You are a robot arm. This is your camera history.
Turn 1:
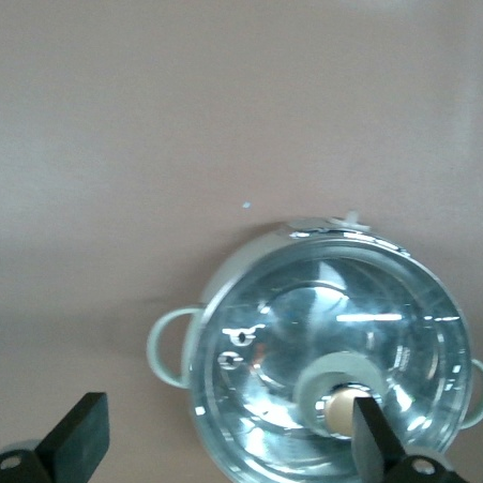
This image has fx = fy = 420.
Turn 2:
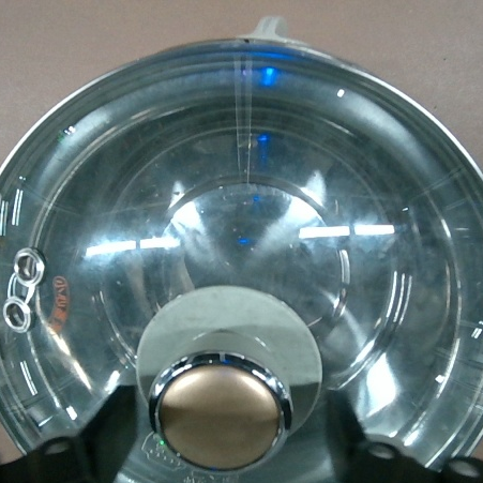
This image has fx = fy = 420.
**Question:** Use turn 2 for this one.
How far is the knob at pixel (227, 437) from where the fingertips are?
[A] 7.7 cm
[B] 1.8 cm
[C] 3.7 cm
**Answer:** C

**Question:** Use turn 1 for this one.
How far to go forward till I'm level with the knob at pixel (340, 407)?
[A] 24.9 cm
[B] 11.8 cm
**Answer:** B

